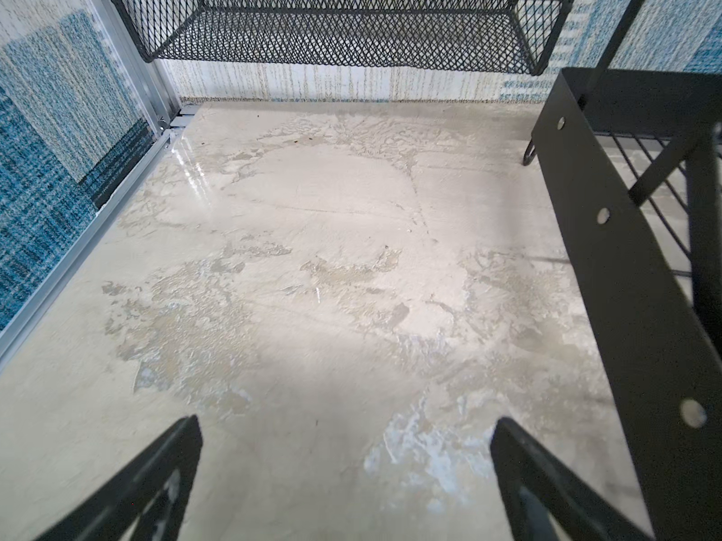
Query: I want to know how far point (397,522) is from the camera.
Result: 140 mm
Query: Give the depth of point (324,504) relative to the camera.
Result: 142 mm
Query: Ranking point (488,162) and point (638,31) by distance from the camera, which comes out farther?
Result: point (638,31)
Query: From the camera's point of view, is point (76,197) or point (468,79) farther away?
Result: point (468,79)
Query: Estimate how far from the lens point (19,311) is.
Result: 248 mm
